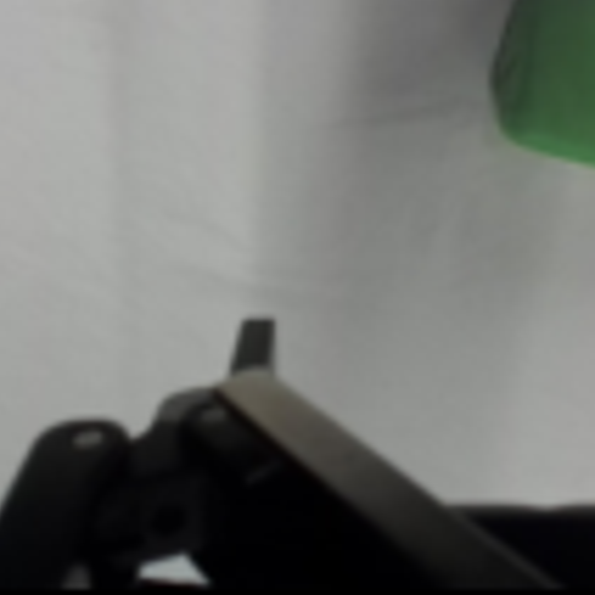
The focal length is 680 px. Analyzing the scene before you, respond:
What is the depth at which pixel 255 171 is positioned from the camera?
416mm

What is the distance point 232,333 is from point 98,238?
108 millimetres

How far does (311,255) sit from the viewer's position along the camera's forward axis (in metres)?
0.434

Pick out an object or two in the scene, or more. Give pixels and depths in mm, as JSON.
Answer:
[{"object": "green triangle", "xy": [580, 70], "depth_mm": 325}]

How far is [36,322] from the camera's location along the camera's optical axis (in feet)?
1.561

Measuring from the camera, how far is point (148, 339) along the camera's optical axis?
47.2 centimetres

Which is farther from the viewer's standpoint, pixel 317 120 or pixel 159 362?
pixel 159 362

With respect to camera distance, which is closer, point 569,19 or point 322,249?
point 569,19

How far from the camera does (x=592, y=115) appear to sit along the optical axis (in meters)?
0.322

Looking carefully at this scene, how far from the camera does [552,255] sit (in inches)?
16.43

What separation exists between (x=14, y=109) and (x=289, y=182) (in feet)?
0.574

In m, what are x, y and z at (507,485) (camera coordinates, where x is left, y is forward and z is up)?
(-0.149, 0.487, -0.133)

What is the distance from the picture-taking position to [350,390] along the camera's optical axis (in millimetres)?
471

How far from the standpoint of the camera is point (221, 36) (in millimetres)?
386

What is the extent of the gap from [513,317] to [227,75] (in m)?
0.236

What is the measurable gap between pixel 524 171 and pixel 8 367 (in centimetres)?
37.4

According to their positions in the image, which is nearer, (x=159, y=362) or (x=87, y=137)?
(x=87, y=137)

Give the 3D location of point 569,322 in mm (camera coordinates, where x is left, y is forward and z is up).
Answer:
(-176, 434, -16)
